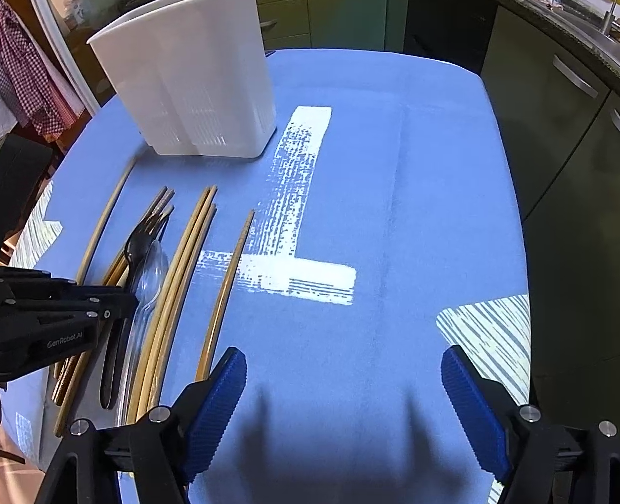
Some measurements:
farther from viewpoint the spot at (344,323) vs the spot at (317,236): The spot at (317,236).
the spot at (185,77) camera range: 188 mm.
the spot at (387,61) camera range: 339 mm.
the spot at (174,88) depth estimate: 200 mm.
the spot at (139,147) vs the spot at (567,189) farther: The spot at (567,189).
